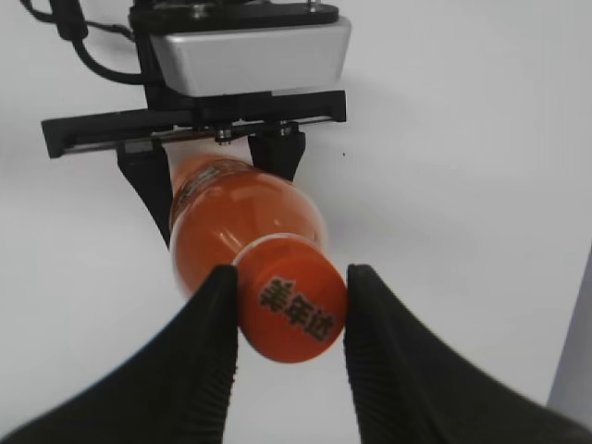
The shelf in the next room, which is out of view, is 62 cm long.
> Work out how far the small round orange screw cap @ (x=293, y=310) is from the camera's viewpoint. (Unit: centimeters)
11.4 cm
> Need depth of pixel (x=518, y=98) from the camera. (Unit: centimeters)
40.3 cm
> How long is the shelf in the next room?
62 cm
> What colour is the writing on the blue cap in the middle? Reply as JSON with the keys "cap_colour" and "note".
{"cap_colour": "orange", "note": "The cap is not blue; it is orange, and the writing on it is pale."}
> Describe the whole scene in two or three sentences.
An orange bottle with a round orange cap is seen end-on against a plain pale grey surface, with the cap facing the camera. A black and grey mechanical gripper is around the far part of the bottle. Two blurry dark fingers reach in from the bottom edge towards the cap.
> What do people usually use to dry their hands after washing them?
A towel
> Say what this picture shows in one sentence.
It shows an orange bottle with a matching cap, with a black and grey gripper at its far end and two dark fingers near its cap.
